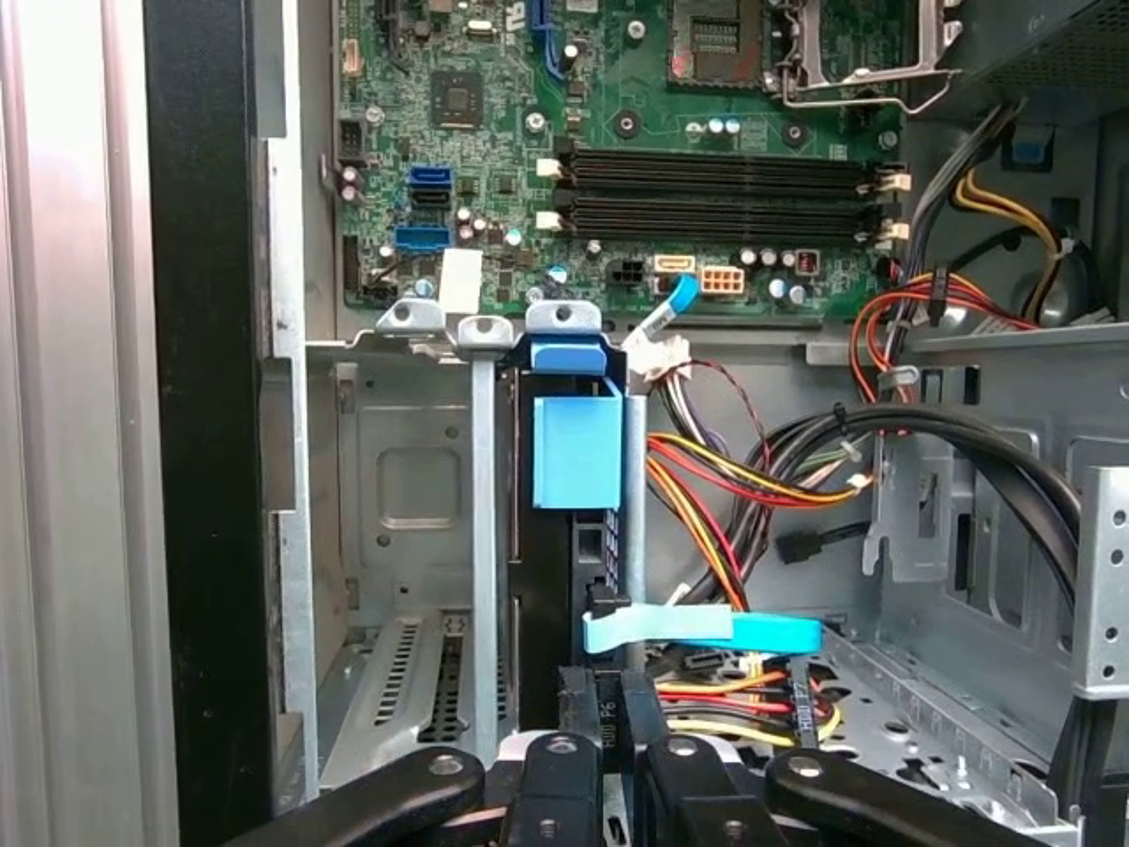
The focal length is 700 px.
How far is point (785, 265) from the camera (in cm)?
30.1
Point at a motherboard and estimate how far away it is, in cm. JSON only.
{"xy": [593, 150], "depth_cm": 28.8}
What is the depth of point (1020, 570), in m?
0.251
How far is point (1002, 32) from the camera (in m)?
0.259
